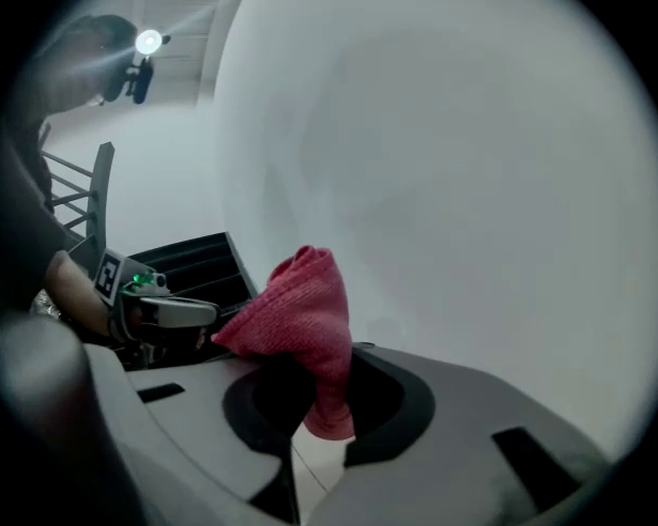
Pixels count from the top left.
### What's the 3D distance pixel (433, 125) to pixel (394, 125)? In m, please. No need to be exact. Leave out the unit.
0.03

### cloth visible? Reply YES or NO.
YES

